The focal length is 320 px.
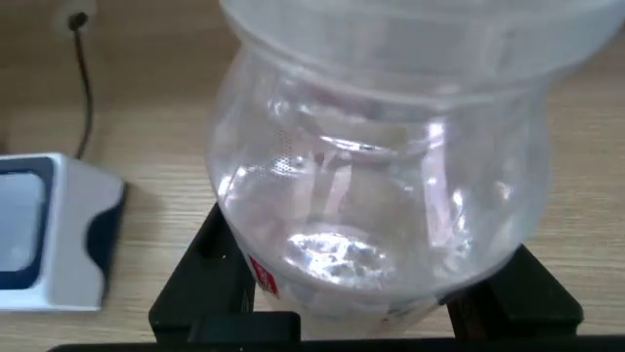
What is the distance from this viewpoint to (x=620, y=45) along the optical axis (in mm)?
281

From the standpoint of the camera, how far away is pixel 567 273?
0.226 meters

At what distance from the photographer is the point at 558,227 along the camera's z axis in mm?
237

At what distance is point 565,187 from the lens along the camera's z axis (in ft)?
0.807

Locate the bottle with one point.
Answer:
(381,186)

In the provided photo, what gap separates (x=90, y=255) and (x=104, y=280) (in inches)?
1.01

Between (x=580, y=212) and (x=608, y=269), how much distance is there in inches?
1.65

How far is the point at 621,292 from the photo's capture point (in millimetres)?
219

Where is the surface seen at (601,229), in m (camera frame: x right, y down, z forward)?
(0.215, 0.041, 0.233)

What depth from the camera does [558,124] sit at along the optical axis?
10.37 inches

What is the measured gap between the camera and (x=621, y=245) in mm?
228

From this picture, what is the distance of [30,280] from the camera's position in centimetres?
21.5

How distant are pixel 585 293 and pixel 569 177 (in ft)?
0.284

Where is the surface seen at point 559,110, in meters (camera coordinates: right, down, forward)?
(0.211, -0.055, 0.267)
